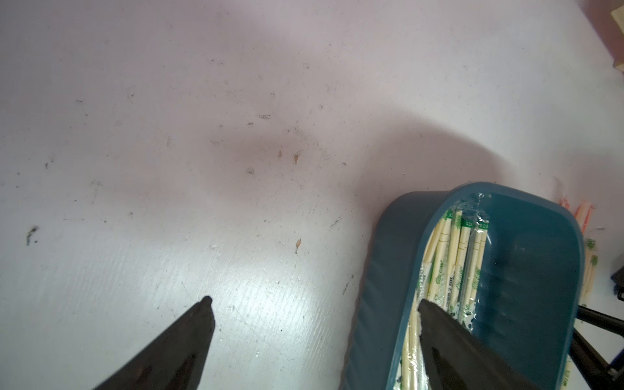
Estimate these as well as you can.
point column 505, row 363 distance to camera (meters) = 0.061
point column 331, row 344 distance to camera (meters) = 0.181
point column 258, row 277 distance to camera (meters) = 0.161
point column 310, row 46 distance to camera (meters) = 0.159
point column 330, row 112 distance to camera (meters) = 0.166
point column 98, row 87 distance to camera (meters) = 0.127
